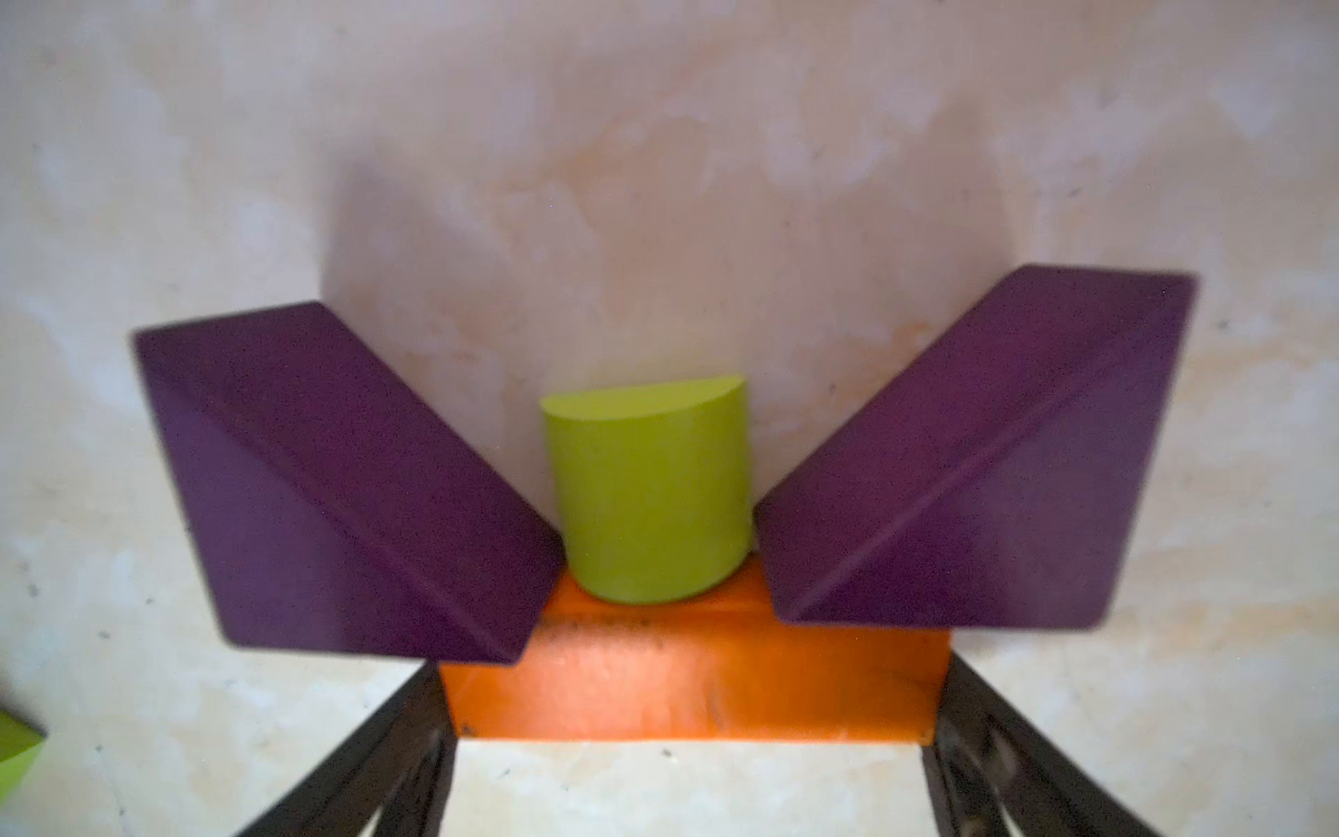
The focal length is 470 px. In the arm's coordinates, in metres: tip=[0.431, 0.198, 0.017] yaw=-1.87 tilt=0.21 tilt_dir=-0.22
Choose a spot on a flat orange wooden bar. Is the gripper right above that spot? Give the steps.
Flat orange wooden bar: at (692, 681)
Going straight down, the gripper lands at: (673, 681)
Error right in the picture ≈ 0.002 m
Error up in the picture ≈ 0.012 m
Picture right, in the arm's axes = (cos(yaw), sin(yaw)) = (cos(-1.87), sin(-1.87)) = (-0.295, -0.956)
Picture up, in the arm's axes = (-sin(yaw), cos(yaw)) = (0.956, -0.295)
Move = error right × picture right + error up × picture up = 0.002 × (-0.295, -0.956) + 0.012 × (0.956, -0.295) = (0.011, -0.005) m
New position = tip + move = (0.431, 0.198) + (0.011, -0.005) = (0.442, 0.193) m
Length of the move = √(0.011² + (-0.005)²) = 0.012 m
Lined up (within 0.02 m)? 0.012 < 0.02, so yes
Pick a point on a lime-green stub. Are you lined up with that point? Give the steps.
Lime-green stub: at (648, 493)
Going straight down, the gripper lands at: (673, 681)
Error right in the picture ≈ -0.004 m
Error up in the picture ≈ 0.045 m
Picture right, in the arm's axes = (cos(yaw), sin(yaw)) = (cos(-1.87), sin(-1.87)) = (-0.295, -0.956)
Picture up, in the arm's axes = (-sin(yaw), cos(yaw)) = (0.956, -0.295)
Move = error right × picture right + error up × picture up = -0.004 × (-0.295, -0.956) + 0.045 × (0.956, -0.295) = (0.044, -0.009) m
New position = tip + move = (0.431, 0.198) + (0.044, -0.009) = (0.475, 0.189) m
Length of the move = √(0.044² + (-0.009)²) = 0.045 m
Lined up (within 0.02 m)? 0.045 ≥ 0.02, so no
